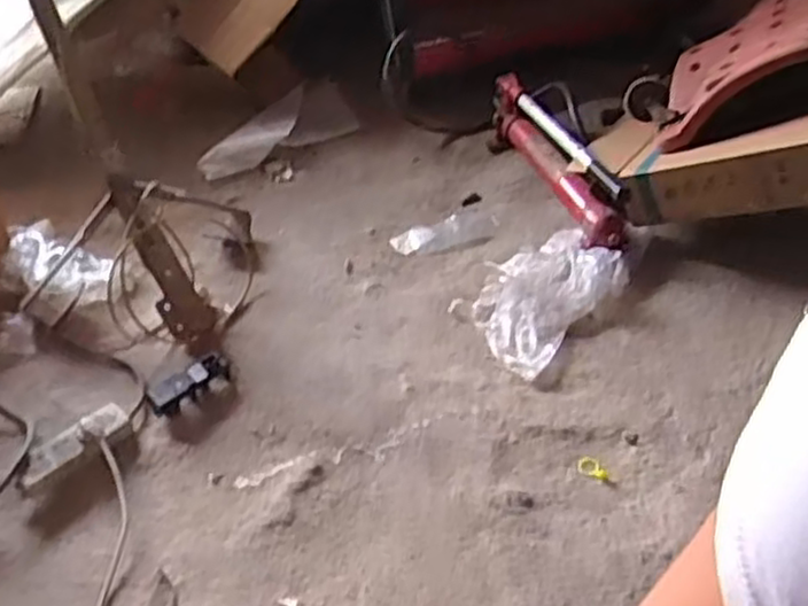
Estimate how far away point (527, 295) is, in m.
1.298
